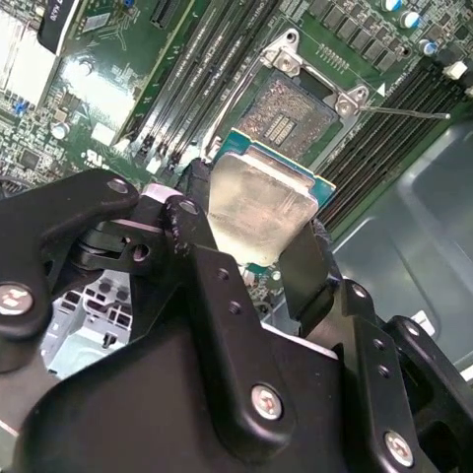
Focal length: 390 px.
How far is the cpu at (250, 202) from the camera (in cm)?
15.1
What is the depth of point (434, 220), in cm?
23.1
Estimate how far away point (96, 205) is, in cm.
9.2
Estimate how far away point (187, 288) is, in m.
0.09
